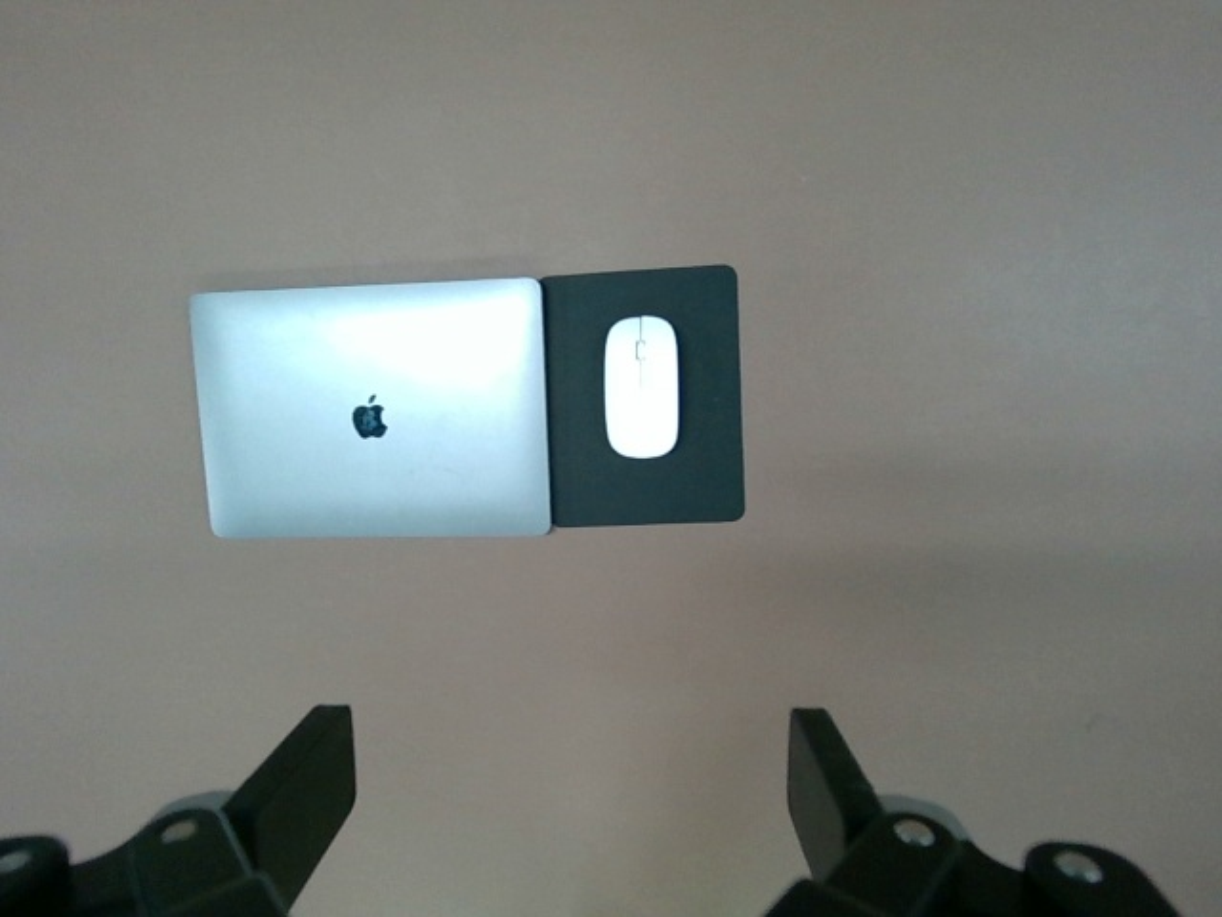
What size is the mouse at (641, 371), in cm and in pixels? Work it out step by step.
Real span ≈ 11.4 cm
Edges: (641, 316), (641, 457)
Apparent span = 457 − 316 = 141 px
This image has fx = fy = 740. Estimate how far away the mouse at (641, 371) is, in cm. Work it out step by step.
Distance = focal length × real span ÷ apparent span = 740 × 11.4 ÷ 141 = 59.8 cm
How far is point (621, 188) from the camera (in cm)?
58.9
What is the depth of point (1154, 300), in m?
0.568
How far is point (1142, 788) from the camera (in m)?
0.618
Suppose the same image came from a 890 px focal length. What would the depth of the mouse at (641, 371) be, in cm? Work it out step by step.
Distance = focal length × real span ÷ apparent span = 890 × 11.4 ÷ 141 = 72.0 cm
